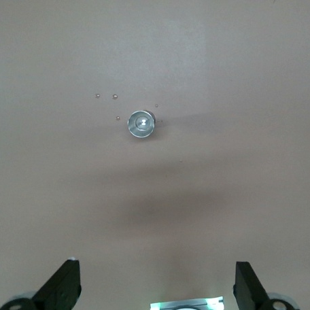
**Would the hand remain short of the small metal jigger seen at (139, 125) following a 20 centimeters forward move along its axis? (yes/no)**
Yes.

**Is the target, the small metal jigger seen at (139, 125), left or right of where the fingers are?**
Left.

